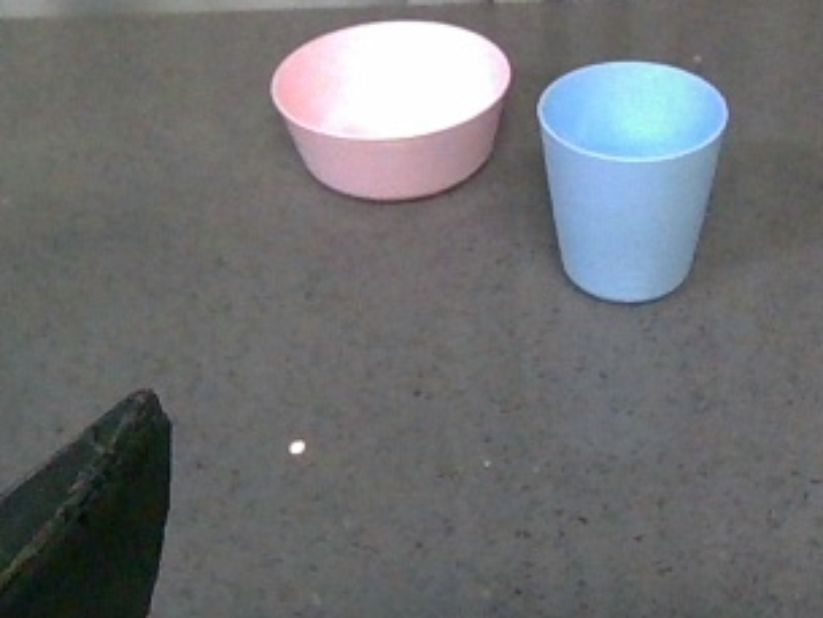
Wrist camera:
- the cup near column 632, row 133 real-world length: 10 cm
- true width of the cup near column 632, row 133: 6 cm
